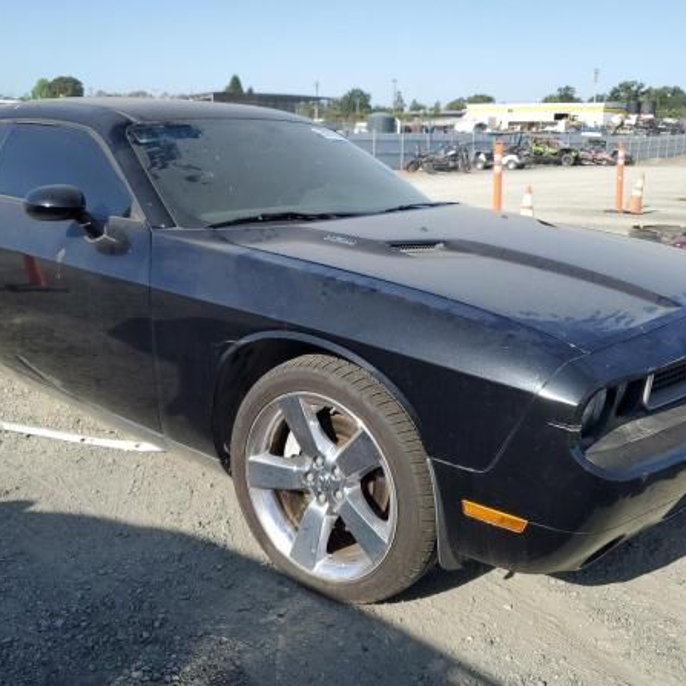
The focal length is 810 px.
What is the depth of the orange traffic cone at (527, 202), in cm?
951.6
